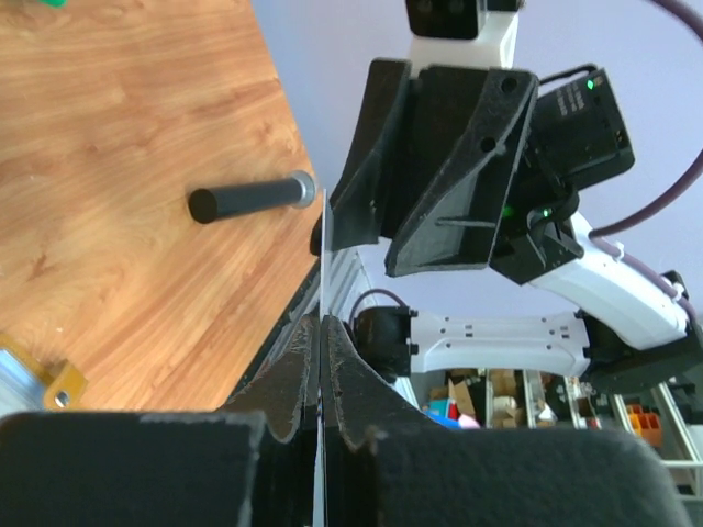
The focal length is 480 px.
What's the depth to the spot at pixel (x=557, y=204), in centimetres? approx. 34.8 cm
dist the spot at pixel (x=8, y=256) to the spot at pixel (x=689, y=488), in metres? approx. 5.330 m
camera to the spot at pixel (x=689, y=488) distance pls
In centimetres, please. approx. 416.8 cm
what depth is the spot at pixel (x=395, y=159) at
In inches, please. approx. 10.3 in
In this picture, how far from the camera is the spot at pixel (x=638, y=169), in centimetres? approx. 71.2 cm
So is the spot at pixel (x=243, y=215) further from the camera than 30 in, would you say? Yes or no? no
